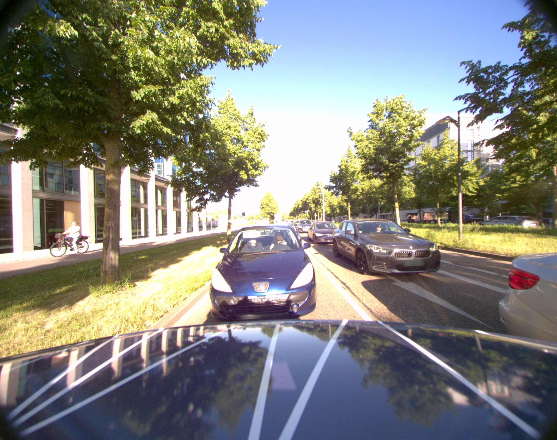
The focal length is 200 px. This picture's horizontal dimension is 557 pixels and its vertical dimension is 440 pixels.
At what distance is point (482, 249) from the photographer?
752 cm

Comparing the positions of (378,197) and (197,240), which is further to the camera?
(378,197)

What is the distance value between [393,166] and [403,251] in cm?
1076

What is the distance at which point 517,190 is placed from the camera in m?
23.0

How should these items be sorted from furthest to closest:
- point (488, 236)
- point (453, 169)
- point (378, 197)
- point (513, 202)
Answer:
point (378, 197), point (513, 202), point (453, 169), point (488, 236)

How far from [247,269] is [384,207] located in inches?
2673

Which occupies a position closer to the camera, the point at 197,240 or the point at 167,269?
the point at 167,269

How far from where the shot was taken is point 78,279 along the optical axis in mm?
6028

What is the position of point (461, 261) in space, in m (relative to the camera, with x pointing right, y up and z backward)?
(6.65, -1.45, -7.16)

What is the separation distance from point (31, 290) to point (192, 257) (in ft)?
15.7

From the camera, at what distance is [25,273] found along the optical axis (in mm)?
7065

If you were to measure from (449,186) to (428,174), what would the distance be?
2.48 meters

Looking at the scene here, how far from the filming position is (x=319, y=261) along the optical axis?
7.92 meters

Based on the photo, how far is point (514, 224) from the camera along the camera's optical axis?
18749 millimetres

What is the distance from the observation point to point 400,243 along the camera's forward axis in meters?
5.09

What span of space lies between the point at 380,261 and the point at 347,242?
1.73 metres

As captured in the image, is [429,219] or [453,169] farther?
[429,219]

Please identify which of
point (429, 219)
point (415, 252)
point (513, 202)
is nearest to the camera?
point (415, 252)

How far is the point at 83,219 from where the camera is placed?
14678 mm

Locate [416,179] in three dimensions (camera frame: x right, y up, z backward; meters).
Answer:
(19.51, 6.11, -27.96)

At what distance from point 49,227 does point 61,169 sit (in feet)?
45.9

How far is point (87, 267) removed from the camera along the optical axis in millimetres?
8018

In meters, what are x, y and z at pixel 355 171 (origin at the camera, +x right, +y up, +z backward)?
(8.69, 5.79, -22.41)
